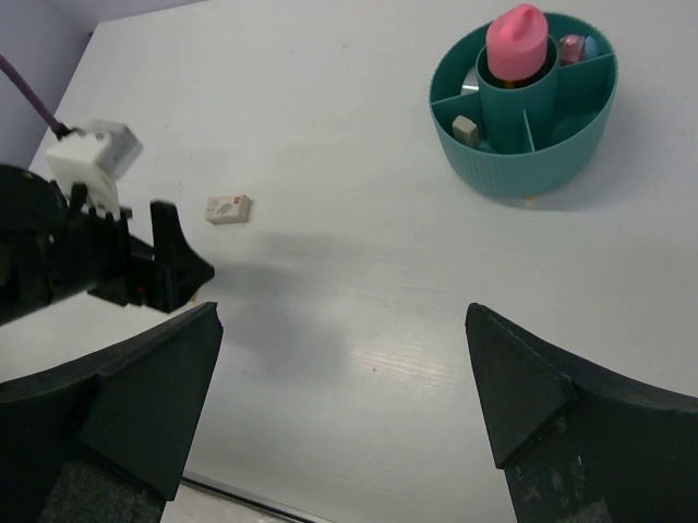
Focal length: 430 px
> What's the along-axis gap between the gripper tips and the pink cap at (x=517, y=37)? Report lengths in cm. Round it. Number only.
23
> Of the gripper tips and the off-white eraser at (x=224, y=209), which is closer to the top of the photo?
the off-white eraser at (x=224, y=209)
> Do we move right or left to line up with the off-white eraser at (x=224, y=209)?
left
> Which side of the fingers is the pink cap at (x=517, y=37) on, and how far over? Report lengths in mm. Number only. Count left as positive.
-115
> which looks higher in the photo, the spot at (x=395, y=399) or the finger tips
the finger tips
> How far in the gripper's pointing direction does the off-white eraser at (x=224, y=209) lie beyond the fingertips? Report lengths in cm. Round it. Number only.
30
